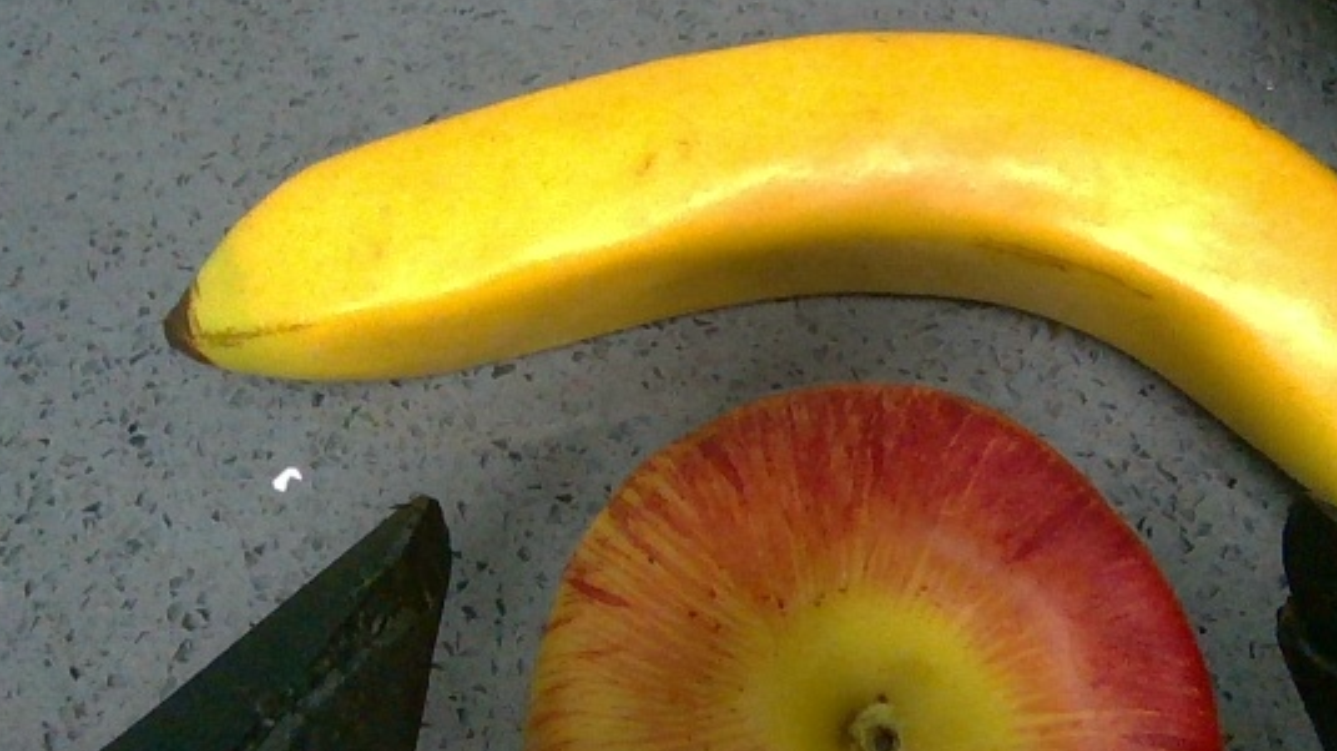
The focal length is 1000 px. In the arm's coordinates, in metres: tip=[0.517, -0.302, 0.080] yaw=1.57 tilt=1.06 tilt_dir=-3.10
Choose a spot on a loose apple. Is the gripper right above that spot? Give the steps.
Loose apple: pixel (959, 542)
Going straight down, the gripper lands at: (845, 514)
Gap right in the image ≈ 0.009 m
Gap up in the image ≈ -0.007 m
Image right, in the arm's axes = (cos(yaw), sin(yaw)) = (cos(1.57), sin(1.57)) = (0.001, 1.000)
Image up, in the arm's axes = (-sin(yaw), cos(yaw)) = (-1.000, 0.001)
Move = gap right × image right + gap up × image up = 0.009 × (0.001, 1.000) + (-0.007) × (-1.000, 0.001) = (0.007, 0.009) m
Goal = tip + move = (0.517, -0.302) + (0.007, 0.009) = (0.524, -0.293) m
Length of the move = √(0.007² + 0.009²) = 0.011 m
Lined up (within 0.02 m)? 0.011 < 0.02, so yes
